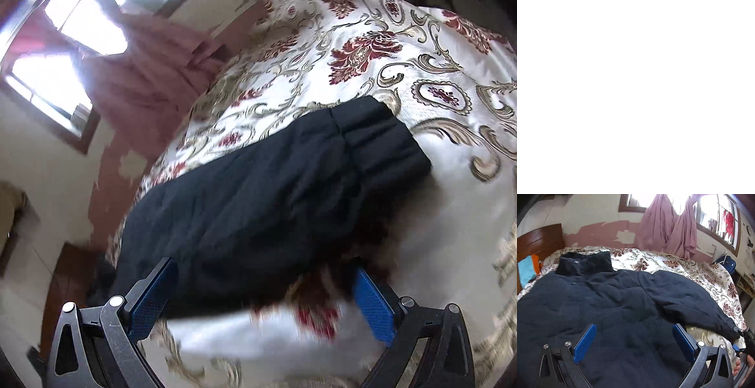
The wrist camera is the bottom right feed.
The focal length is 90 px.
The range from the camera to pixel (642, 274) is 34 cm.
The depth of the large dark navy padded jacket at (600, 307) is 23 cm.
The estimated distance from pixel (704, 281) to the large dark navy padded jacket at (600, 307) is 78 cm.
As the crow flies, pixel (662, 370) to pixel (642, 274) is 31 cm.
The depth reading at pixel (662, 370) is 12 cm.
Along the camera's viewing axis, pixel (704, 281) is 59 cm out.
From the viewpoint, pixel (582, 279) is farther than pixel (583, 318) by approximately 9 cm.
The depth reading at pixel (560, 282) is 23 cm.
